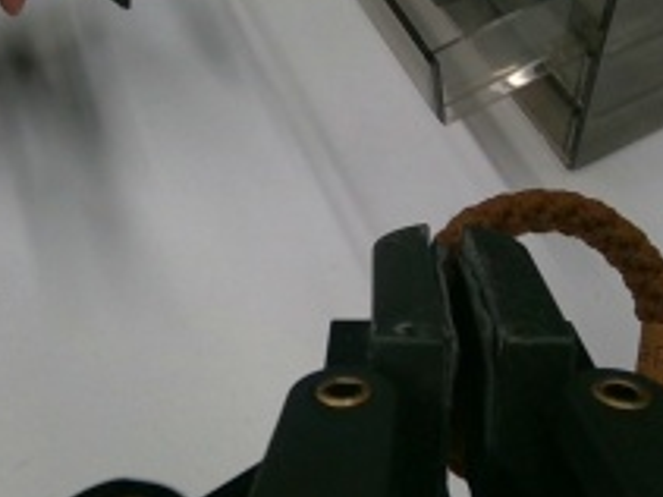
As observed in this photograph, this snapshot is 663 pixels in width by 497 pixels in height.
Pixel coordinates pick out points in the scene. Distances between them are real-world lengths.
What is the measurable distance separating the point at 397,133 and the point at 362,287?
0.253ft

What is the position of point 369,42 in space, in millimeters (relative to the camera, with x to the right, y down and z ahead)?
(19, -103, 338)

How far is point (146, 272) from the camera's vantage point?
301 mm

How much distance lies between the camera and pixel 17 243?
1.045 feet

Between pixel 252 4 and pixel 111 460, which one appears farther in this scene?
pixel 252 4

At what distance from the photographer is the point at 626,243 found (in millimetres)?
90

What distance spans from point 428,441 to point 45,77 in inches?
13.66

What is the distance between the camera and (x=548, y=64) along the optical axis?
0.746 ft

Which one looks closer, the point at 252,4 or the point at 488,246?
the point at 488,246

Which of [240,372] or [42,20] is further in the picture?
[42,20]

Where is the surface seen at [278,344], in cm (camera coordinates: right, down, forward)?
(-2.1, 3.8, 27.4)

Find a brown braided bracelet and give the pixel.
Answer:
(586, 231)

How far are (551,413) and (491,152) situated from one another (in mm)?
237

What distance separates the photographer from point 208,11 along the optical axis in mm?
367

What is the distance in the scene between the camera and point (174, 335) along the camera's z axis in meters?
0.284

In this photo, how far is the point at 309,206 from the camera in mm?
301

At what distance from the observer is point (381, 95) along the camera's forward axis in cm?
32.2
